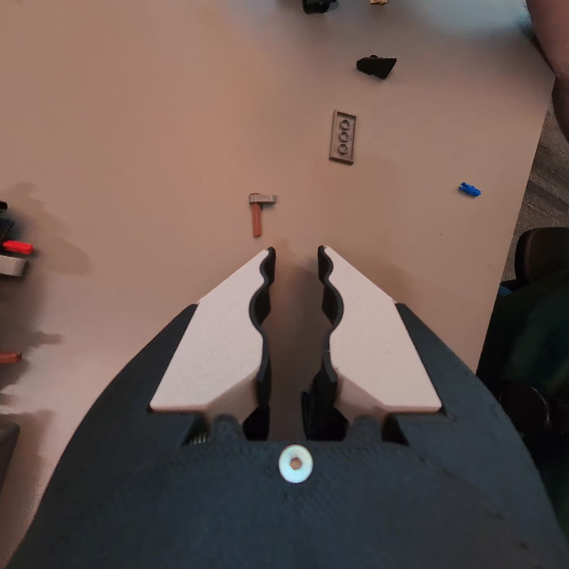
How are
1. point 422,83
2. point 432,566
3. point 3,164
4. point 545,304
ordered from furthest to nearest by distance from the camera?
point 545,304 → point 422,83 → point 3,164 → point 432,566

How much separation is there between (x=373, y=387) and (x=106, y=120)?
177mm

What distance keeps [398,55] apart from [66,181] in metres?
0.219

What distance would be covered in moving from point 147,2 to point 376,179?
163 millimetres

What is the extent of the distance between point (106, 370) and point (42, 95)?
0.140 metres

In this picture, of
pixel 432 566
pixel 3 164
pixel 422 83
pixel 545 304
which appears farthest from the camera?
pixel 545 304

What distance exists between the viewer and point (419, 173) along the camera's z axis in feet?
0.578

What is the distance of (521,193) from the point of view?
19.1cm

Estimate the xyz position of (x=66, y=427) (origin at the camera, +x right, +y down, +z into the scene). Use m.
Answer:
(-0.102, 0.067, 0.135)

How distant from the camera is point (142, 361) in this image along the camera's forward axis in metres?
0.076

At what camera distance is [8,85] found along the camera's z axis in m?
0.136

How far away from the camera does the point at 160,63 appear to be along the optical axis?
0.149 m

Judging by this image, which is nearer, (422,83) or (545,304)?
(422,83)

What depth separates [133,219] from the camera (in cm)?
14.3

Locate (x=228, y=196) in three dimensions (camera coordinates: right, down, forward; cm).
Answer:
(-3.1, -5.0, 15.3)

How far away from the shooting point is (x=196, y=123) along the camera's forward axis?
0.151 metres

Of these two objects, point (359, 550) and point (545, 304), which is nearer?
point (359, 550)

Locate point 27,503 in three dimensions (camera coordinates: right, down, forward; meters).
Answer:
(-0.115, 0.098, 0.131)

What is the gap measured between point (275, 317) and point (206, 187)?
83 millimetres

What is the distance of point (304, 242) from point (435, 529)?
0.135 metres

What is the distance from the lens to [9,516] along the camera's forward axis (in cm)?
12.9

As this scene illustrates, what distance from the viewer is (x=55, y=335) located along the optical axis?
5.33 inches
